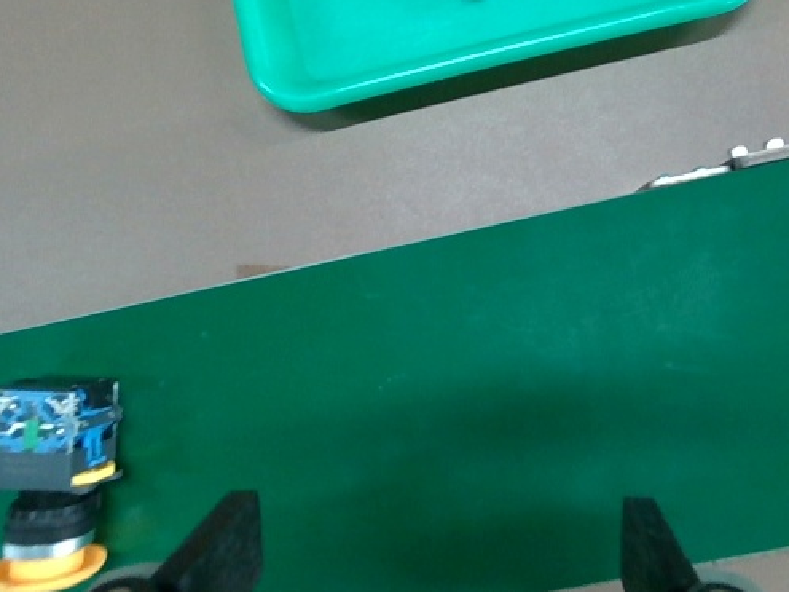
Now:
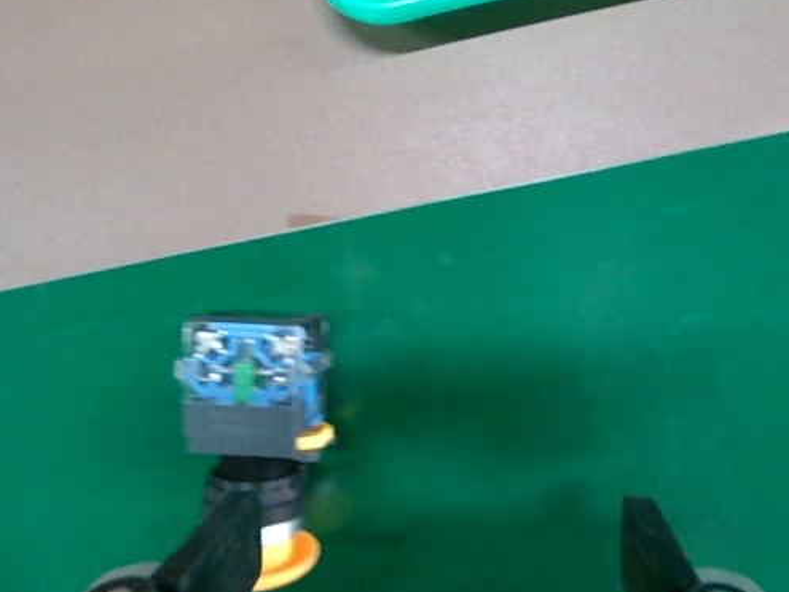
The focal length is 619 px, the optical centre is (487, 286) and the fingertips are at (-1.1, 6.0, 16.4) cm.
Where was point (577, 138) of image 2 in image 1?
[472, 197]
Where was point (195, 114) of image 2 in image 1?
[160, 183]
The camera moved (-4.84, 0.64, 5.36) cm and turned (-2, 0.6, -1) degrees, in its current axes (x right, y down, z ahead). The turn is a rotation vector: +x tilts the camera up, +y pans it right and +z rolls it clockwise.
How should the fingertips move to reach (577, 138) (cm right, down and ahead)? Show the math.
In image 1: (472, 197)
Lens distortion: small
With the camera's turn undone = (472, 197) rotated by (2, -0.6, 1) degrees = (467, 174)
Disparity in x = 467 - 577 = -110 px
Pixels from centre = 467 - 487 = -20 px
Depth = (focal length * move right - pixels from centre * move ahead) / disparity = (619 * (-4.84) - (-20) * 5.36) / (-110) = (-2995.96 - (-107.2)) / (-110) = -2888.76 / (-110) = 26.3 cm
Right of the camera = (x - centre x) * depth / focal length = (577 - 487) * 26.3 / 619 = 3.8 cm
Down from the camera = (y - centre y) * depth / focal length = (138 - 286) * 26.3 / 619 = -6.3 cm
Offset = (right, down, depth) - fingertips = (3.8, -6.3, 26.3) - (-1.1, 6.0, 16.4) = (4.9, -12.3, 9.9) cm
Would the fingertips close on that exact spot? no
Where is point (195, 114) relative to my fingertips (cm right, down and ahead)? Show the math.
In image 1: (160, 183)
Lens distortion: small
With the camera's turn undone = (160, 183) rotated by (2, -0.6, 1) degrees = (152, 154)
Disparity in x = 152 - 195 = -43 px
Pixels from centre = 152 - 487 = -335 px
Depth = (focal length * move right - pixels from centre * move ahead) / disparity = (619 * (-4.84) - (-335) * 5.36) / (-43) = (-2995.96 - (-1795.6)) / (-43) = -1200.36 / (-43) = 27.9 cm
Right of the camera ≈ -13.3 cm
Down from the camera ≈ -7.9 cm
Offset = (right, down, depth) - fingertips = (-13.3, -7.9, 27.9) - (-1.1, 6.0, 16.4) = (-12.2, -13.9, 11.5) cm
Would the fingertips close on that exact spot? no
